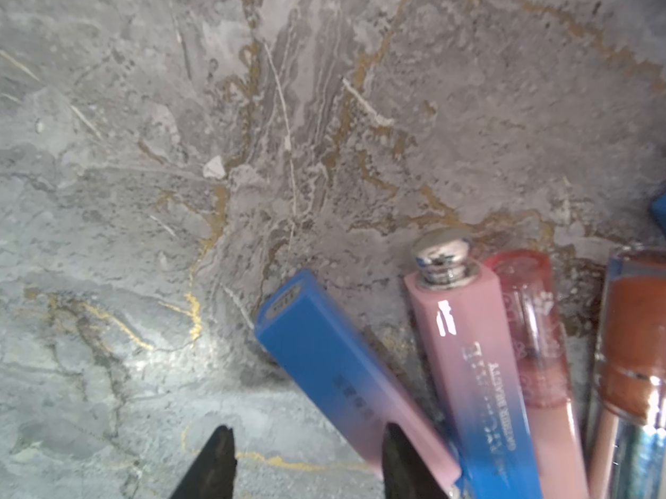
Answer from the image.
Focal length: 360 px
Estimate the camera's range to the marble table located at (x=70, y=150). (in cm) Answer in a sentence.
The distance from the camera to the marble table located at (x=70, y=150) is 9.5 cm.
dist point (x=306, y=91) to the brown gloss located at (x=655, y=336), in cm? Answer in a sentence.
Measured in 3D, the distance from point (x=306, y=91) to the brown gloss located at (x=655, y=336) is 11.4 cm.
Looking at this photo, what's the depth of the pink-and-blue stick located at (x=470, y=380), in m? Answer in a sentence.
In this image, the depth of the pink-and-blue stick located at (x=470, y=380) is roughly 0.101 m.
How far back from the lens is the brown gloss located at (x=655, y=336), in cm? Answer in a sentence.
In this image, the depth of the brown gloss located at (x=655, y=336) is roughly 10.3 cm.
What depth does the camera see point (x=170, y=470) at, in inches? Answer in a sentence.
Point (x=170, y=470) is at a depth of 4.9 in.
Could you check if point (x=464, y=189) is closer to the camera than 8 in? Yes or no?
Yes
